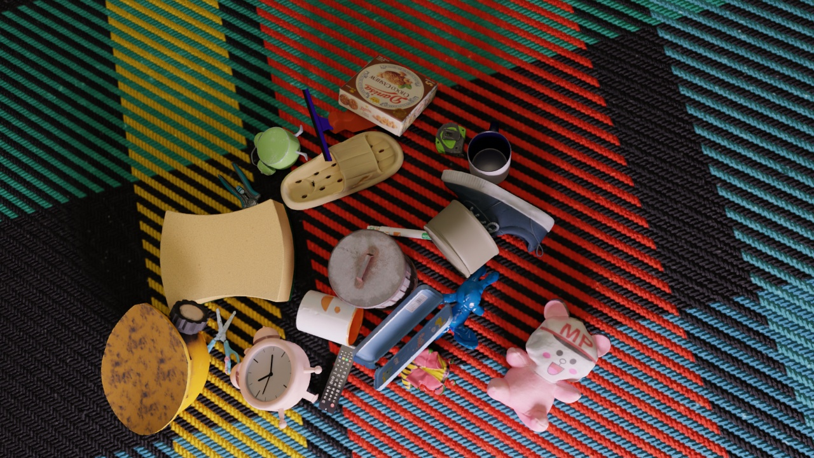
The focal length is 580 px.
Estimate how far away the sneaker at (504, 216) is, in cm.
109.0
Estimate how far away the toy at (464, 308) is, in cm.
107.3
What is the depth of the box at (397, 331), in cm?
104.4
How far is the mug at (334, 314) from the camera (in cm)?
109.9
